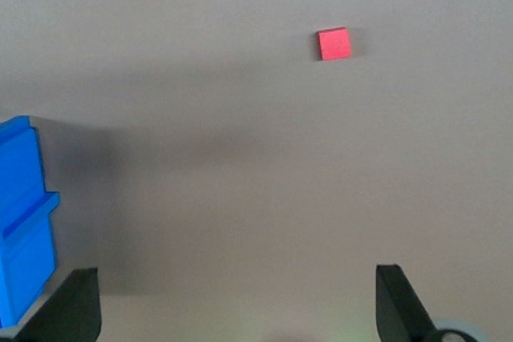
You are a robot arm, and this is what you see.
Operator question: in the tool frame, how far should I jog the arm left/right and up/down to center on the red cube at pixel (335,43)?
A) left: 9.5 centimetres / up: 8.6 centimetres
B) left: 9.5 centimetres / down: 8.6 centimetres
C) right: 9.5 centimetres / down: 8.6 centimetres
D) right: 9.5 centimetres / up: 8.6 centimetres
D

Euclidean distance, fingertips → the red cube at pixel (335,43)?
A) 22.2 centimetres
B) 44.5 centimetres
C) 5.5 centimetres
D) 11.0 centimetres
B

